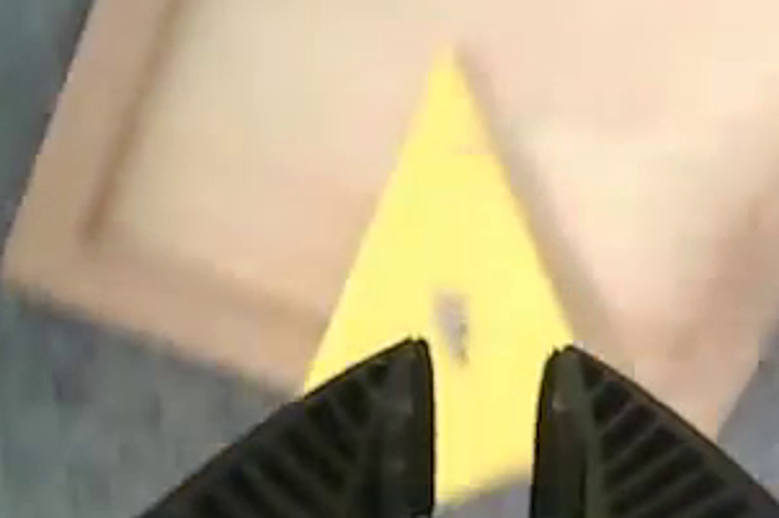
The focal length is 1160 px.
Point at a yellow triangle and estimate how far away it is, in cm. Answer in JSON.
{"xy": [450, 274], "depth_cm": 19.4}
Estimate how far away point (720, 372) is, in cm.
19.6
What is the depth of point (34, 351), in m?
0.199
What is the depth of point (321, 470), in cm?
10.5
